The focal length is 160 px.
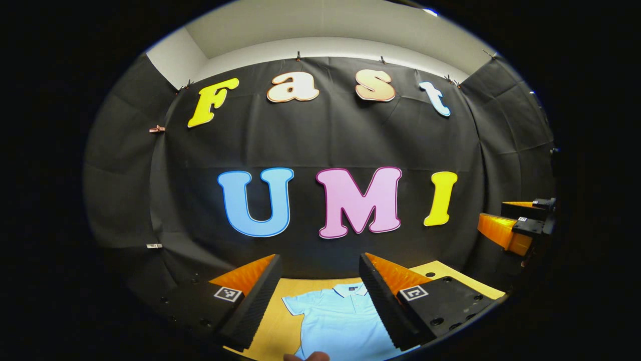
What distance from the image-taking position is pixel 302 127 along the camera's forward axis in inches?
23.67

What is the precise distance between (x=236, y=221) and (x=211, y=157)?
1.097ft

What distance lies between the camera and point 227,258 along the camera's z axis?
0.639 metres

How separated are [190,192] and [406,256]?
110.5 cm

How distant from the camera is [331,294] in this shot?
0.550 meters

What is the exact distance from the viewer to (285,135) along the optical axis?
1.964 feet

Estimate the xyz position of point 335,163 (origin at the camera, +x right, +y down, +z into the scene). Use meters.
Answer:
(0.060, -0.088, 0.600)

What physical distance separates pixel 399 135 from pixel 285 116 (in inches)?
19.51

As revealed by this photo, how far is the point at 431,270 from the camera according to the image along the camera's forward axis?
56.8cm

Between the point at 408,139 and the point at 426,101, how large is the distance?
333 mm

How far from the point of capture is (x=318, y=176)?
1.957 feet

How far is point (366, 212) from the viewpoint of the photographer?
1.976ft

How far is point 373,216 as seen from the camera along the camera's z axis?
608 mm

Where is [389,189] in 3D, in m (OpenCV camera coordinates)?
(0.279, 0.027, 0.604)

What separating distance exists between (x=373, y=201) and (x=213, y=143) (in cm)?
74.8

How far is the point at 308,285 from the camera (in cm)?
63.5

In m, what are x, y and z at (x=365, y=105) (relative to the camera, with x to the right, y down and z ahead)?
(0.199, -0.392, 0.608)

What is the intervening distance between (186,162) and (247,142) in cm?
35.6
